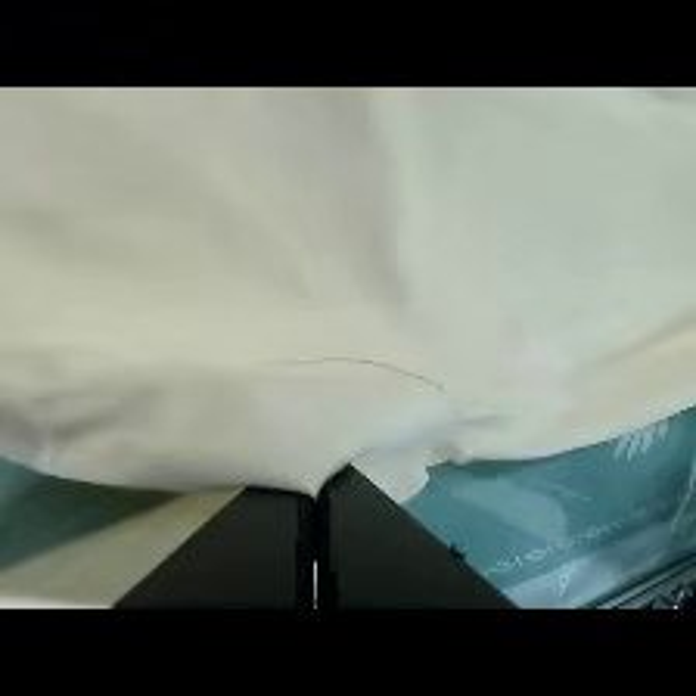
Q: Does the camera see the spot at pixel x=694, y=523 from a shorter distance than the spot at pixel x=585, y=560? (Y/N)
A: N
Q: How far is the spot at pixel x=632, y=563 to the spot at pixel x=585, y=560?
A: 8.2 cm
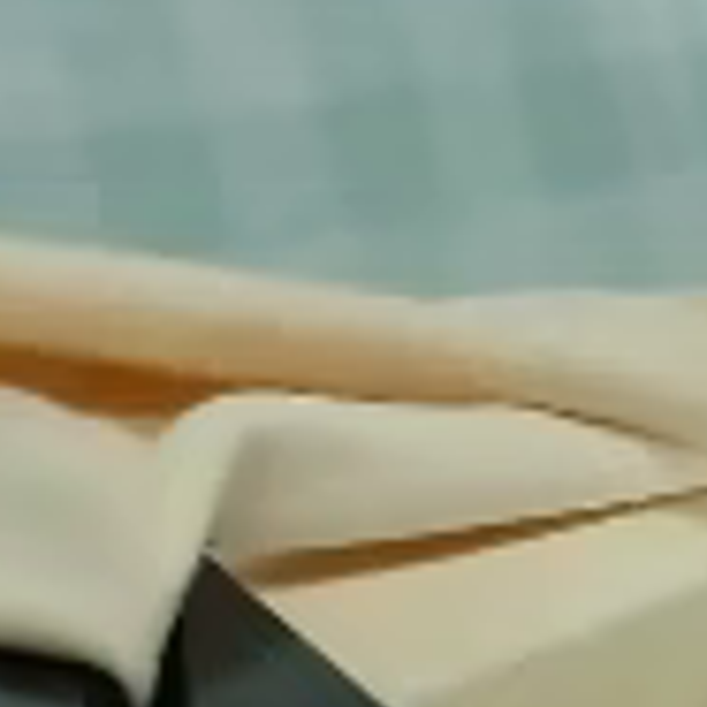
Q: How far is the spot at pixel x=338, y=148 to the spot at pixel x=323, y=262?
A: 3.3 cm
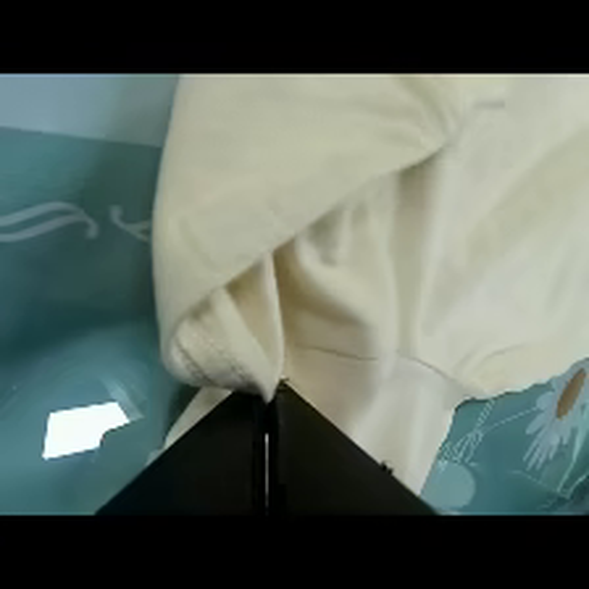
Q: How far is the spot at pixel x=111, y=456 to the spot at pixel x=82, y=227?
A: 6.7 cm
